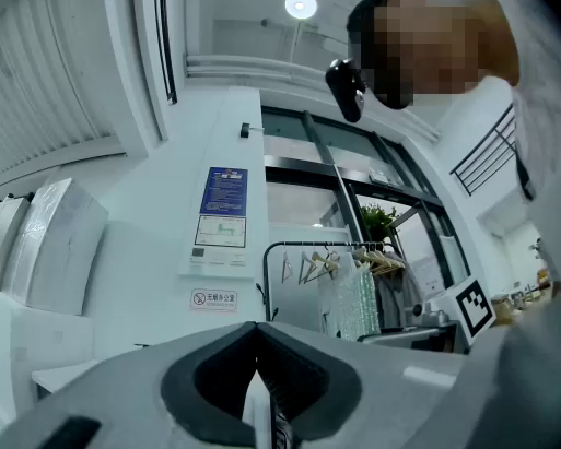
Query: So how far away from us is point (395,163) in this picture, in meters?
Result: About 3.095 meters from the camera.
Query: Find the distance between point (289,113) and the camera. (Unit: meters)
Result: 3.159 meters from the camera.
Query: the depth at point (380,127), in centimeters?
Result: I'd say 355.9 centimeters.
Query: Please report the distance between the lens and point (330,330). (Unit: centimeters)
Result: Roughly 84.7 centimeters from the viewpoint.
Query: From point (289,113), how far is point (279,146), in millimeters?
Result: The distance is about 1378 millimeters.
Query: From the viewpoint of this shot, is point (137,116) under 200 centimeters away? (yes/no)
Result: Yes
